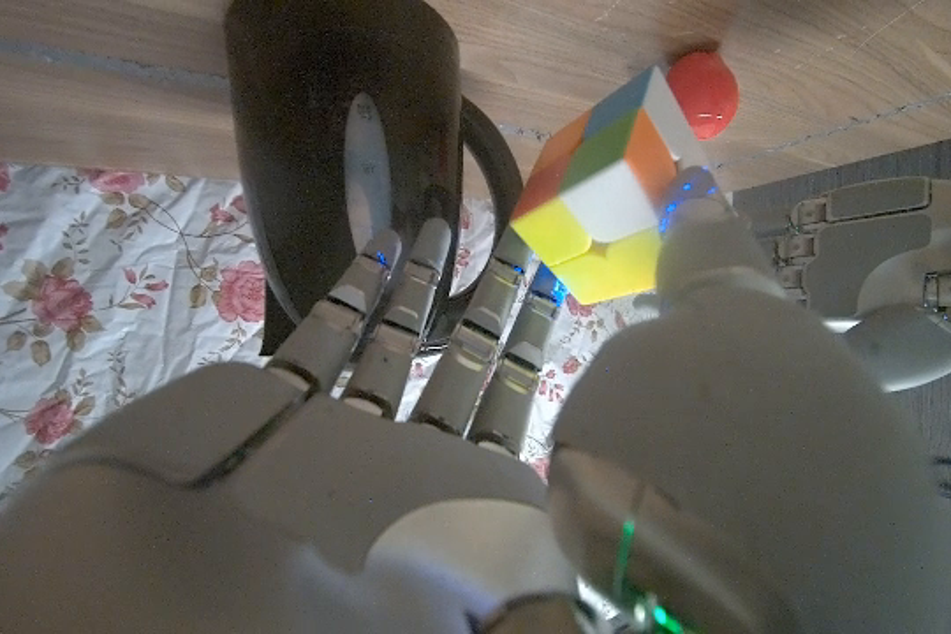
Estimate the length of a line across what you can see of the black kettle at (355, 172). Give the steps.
Physical span: about 19.4 cm
Edge pixels: (244, 182), (512, 159)
Apparent span = sqrt((512 - 244)^2 + (182 - 159)^2) = 269 px
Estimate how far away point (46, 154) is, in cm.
40.9
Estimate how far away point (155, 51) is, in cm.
26.4
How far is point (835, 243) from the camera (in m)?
0.26
